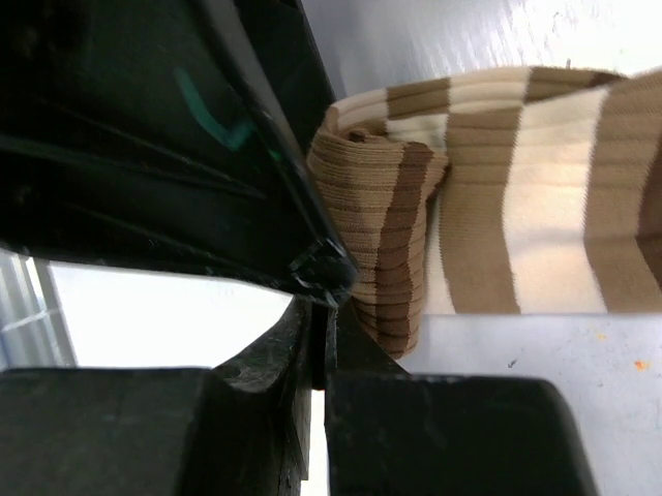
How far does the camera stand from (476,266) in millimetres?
134

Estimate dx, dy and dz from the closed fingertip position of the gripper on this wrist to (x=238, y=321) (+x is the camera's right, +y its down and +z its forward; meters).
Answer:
(-0.046, 0.020, 0.056)

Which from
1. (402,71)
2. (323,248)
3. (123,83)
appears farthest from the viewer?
(402,71)

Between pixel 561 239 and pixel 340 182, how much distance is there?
0.222 feet

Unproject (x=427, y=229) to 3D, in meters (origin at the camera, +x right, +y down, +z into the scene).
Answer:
(0.030, -0.005, 0.136)

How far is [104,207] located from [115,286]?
18.4 centimetres

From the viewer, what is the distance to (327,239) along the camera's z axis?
3.73 inches

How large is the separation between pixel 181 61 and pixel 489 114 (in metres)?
0.093

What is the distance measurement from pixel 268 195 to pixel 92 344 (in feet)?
0.798

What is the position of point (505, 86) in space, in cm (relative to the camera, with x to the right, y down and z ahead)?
(5.2, -5.0, 12.6)

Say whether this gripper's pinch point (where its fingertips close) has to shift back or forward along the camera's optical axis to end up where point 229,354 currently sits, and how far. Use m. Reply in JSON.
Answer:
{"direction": "forward", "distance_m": 0.062}

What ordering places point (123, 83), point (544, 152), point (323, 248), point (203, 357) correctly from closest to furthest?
point (123, 83)
point (323, 248)
point (544, 152)
point (203, 357)

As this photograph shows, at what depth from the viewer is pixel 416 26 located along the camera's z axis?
14.6cm

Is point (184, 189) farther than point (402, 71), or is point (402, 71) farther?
point (402, 71)

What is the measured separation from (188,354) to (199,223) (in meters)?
0.159

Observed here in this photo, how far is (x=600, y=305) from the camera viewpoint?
12.7cm

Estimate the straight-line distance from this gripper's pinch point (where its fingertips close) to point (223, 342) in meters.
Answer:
0.089

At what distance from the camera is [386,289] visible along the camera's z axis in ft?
0.422

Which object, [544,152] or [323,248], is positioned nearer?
[323,248]

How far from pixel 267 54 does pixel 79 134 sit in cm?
8.0

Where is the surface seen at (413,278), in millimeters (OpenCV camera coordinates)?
(23, 10, 130)

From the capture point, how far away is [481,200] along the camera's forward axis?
0.416 feet

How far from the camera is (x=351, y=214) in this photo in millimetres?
119

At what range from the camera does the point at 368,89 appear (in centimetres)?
15.8

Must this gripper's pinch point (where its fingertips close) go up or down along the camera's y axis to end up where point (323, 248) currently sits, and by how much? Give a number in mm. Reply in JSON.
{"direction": "up", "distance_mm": 18}

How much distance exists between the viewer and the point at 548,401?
32mm
